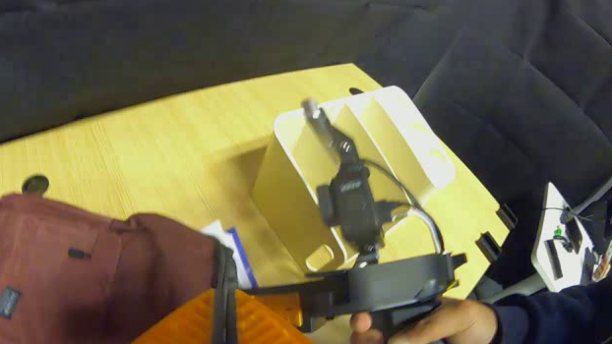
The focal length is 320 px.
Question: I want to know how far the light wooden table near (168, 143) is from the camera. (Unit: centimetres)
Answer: 54.5

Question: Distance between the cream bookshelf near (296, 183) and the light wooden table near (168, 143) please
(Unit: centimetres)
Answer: 28.6

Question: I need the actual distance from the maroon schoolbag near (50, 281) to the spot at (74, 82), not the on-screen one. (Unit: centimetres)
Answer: 36.4

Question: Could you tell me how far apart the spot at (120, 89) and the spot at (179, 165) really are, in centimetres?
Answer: 19.9

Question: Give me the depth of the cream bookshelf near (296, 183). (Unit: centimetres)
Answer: 41.2

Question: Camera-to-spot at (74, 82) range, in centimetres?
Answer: 39.0

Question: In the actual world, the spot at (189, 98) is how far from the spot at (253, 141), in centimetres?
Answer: 18.0

